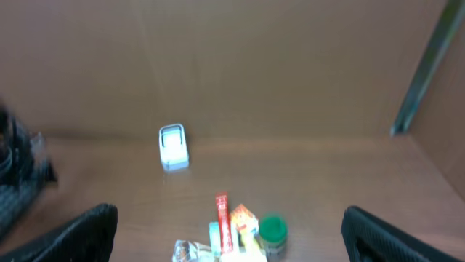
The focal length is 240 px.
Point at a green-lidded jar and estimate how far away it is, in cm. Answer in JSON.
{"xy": [273, 226], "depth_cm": 53.1}
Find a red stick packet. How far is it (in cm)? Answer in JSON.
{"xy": [221, 196], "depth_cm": 65.2}
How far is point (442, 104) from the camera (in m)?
0.676
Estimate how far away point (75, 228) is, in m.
0.071
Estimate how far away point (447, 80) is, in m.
0.649
